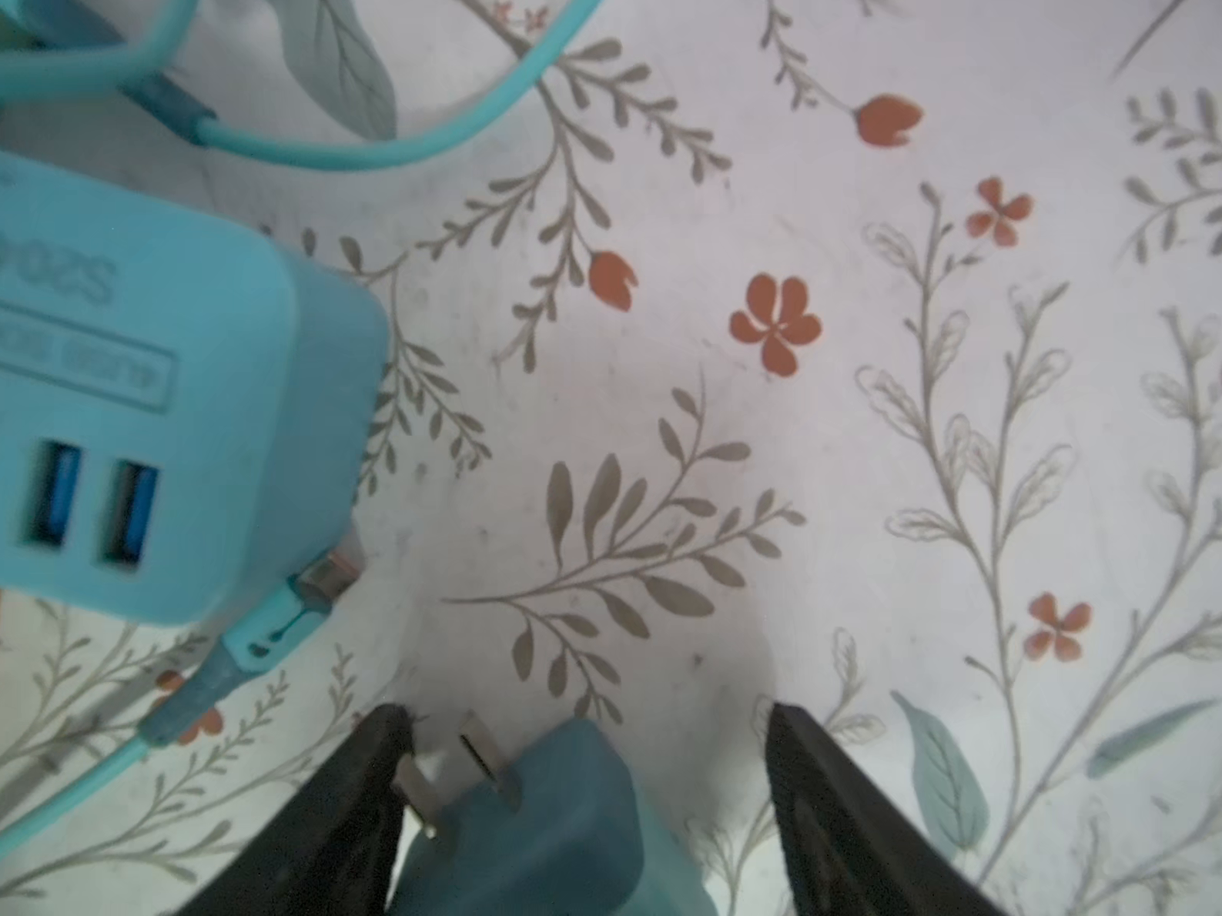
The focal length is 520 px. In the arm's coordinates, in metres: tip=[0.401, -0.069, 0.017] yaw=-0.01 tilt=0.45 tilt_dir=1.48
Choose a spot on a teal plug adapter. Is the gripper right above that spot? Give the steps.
Teal plug adapter: pixel (121, 372)
Where the gripper would land: (592, 739)
Error right in the image ≈ -0.061 m
Error up in the image ≈ 0.058 m
Image right, in the arm's axes = (cos(yaw), sin(yaw)) = (cos(-0.01), sin(-0.01)) = (1.000, -0.010)
Image up, in the arm's axes = (-sin(yaw), cos(yaw)) = (0.010, 1.000)
Move = error right × image right + error up × image up = -0.061 × (1.000, -0.010) + 0.058 × (0.010, 1.000) = (-0.060, 0.059) m
Goal = tip + move = (0.401, -0.069) + (-0.060, 0.059) = (0.341, -0.010) m
Length of the move = √((-0.060)² + 0.059²) = 0.084 m
Lined up (within 0.02 m)? 0.084 ≥ 0.02, so no
